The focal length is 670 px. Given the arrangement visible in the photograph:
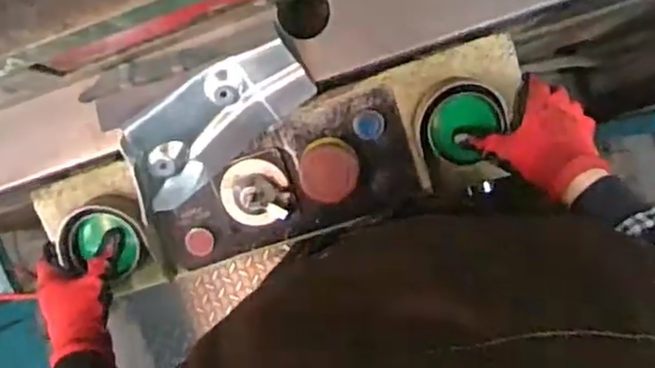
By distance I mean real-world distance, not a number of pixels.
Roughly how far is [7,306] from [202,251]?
20.01 inches

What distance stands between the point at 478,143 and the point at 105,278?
1.214ft

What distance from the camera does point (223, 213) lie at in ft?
2.18

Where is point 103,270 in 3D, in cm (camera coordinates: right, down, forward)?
(-21.4, 8.2, 63.5)

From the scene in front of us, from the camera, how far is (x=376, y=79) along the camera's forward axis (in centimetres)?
63.2

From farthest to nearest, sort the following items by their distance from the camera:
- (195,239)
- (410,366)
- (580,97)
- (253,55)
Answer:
1. (580,97)
2. (195,239)
3. (253,55)
4. (410,366)

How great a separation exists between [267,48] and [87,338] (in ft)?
1.03

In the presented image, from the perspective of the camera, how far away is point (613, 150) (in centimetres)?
154.7

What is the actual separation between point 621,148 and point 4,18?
1.37 meters

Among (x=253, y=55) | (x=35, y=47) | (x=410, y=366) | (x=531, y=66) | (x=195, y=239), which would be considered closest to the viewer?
(x=410, y=366)

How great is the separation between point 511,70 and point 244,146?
26.4 cm

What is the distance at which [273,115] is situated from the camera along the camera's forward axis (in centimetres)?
64.2

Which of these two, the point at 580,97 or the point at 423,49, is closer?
the point at 423,49

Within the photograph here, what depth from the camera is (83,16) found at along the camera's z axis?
0.51 m

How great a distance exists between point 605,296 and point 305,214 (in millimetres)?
385

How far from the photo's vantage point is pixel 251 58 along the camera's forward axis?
612 mm

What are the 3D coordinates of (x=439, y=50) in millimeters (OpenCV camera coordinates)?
(105, -126, 625)

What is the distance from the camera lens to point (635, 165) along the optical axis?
1490 millimetres

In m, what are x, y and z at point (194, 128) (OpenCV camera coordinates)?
(-0.126, -0.052, 0.628)

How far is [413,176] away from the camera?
2.134 feet

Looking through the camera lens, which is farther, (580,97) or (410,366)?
(580,97)

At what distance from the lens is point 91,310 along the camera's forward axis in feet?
2.02

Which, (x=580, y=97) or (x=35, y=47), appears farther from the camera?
(x=580, y=97)
